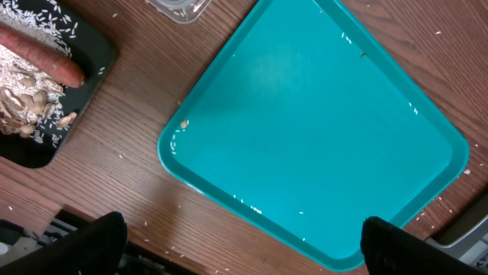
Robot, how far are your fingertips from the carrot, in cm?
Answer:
About 28.3 cm.
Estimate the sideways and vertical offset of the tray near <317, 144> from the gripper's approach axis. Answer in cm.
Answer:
10.6 cm to the right; 9.6 cm down.
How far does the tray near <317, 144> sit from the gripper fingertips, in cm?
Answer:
About 29.0 cm.
